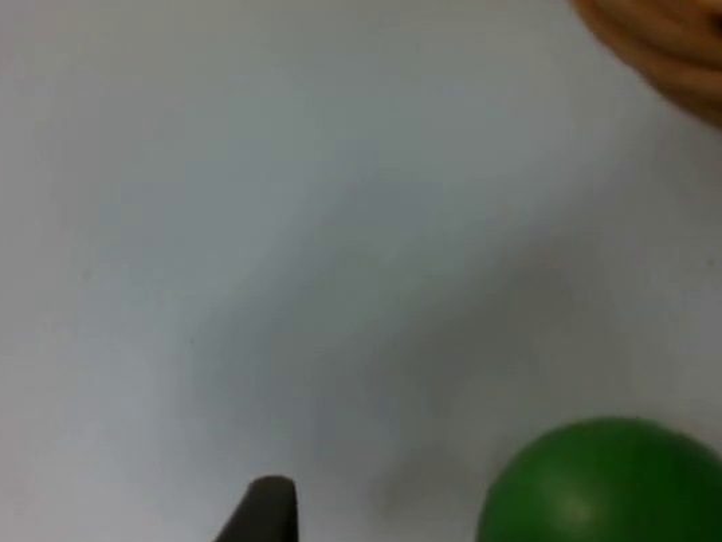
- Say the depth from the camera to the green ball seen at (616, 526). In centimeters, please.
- 11.2 centimeters or so.
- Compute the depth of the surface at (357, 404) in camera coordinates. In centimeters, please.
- Roughly 14.9 centimeters from the viewpoint.
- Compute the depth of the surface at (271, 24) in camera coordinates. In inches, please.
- I'd estimate 5.8 inches.
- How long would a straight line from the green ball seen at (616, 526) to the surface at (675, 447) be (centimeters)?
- Close to 1.6 centimeters.
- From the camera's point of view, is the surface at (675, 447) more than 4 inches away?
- yes
